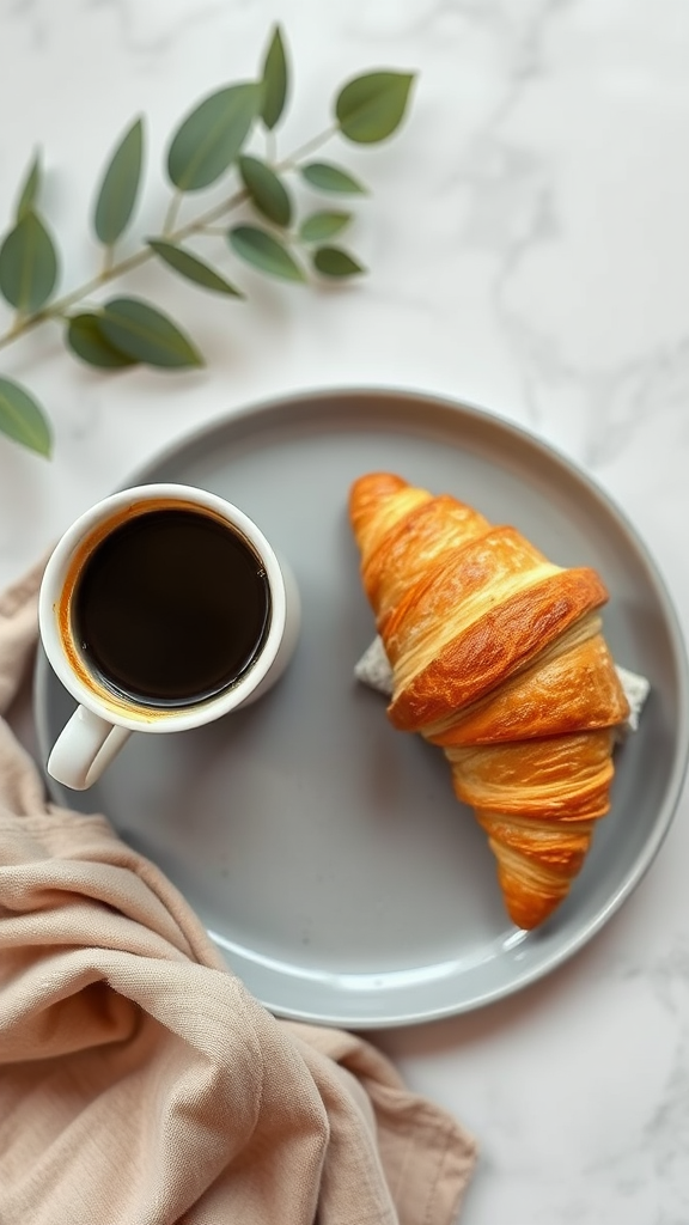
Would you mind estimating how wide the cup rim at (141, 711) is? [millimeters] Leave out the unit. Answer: 78
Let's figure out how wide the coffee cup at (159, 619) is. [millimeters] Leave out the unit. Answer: 84
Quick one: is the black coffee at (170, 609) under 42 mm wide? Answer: No.
